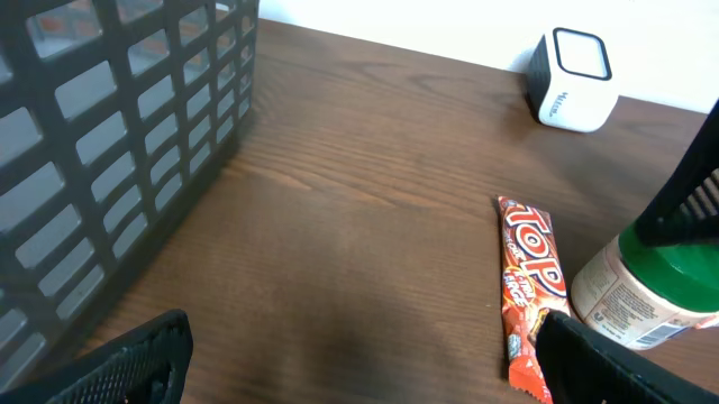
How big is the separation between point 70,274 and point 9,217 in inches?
1.84

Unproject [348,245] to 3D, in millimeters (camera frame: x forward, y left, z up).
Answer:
(282, 10, -33)

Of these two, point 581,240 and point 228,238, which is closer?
point 228,238

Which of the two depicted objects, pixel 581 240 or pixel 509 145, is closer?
pixel 581 240

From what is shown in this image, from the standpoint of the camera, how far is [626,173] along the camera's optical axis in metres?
0.420

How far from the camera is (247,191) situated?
0.995ft

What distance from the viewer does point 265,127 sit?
369 mm

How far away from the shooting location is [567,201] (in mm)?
367

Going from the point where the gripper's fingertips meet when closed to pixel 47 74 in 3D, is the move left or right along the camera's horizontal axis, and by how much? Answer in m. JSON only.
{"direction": "left", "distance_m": 0.099}

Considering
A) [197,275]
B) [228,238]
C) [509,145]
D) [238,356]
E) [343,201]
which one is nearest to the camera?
[238,356]

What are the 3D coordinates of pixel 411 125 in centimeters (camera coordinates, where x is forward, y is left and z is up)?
(41.6, -5.6, 8.9)

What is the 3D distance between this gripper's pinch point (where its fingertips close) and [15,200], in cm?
12.5

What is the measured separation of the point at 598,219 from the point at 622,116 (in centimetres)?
27.0

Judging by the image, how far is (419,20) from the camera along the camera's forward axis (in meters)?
0.541

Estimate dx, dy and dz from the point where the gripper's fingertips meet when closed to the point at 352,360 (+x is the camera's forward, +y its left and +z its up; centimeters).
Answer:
(12.6, 0.5, -6.2)

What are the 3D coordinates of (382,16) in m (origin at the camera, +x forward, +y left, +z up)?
(0.543, -0.030, 0.279)

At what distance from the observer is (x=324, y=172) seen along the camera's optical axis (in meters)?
0.336

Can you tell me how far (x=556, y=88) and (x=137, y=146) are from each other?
0.444 m

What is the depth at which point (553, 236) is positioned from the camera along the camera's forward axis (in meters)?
0.305

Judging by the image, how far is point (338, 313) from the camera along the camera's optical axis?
0.241 metres

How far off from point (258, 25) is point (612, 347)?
590mm

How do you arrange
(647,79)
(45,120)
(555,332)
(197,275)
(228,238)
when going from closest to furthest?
(555,332), (45,120), (197,275), (228,238), (647,79)

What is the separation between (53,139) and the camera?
124mm

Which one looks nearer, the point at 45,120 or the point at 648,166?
the point at 45,120

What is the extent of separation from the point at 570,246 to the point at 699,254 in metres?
0.119

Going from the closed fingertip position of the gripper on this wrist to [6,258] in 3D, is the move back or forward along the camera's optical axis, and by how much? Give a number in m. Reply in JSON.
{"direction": "forward", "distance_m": 0.028}

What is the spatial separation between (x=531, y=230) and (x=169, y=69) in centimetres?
27.7
